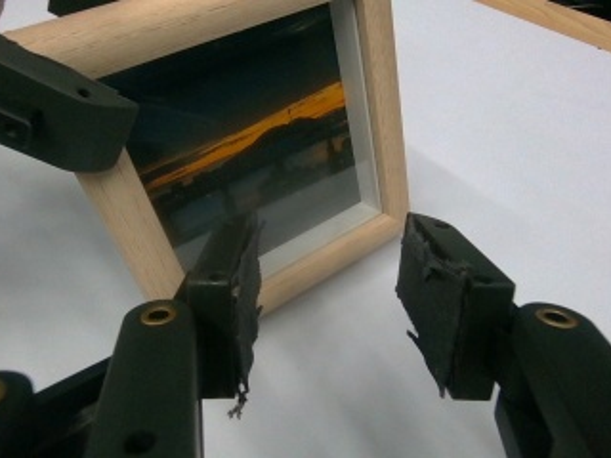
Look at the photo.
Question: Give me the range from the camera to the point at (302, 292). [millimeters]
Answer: 191 millimeters

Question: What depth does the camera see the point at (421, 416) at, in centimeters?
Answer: 15.9 centimeters

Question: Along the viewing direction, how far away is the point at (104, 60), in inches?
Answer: 3.7 inches

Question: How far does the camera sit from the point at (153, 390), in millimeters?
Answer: 54 millimeters

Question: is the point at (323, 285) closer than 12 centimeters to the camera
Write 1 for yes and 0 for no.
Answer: 0

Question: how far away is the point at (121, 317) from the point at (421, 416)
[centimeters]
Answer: 13.3 centimeters

